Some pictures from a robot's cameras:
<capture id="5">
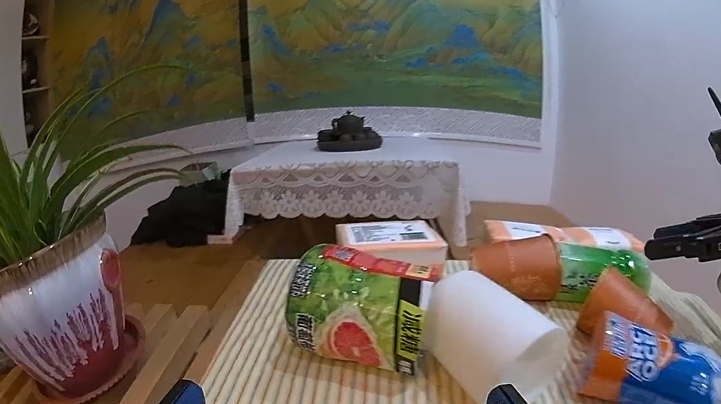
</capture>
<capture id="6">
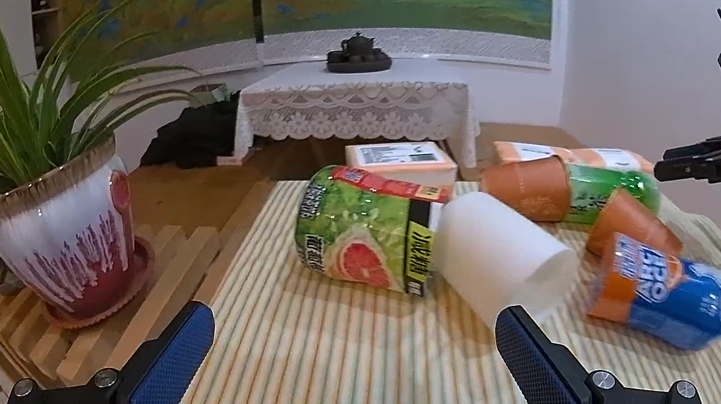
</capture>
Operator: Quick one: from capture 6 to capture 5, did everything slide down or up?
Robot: down
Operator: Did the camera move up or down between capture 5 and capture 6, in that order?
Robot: down
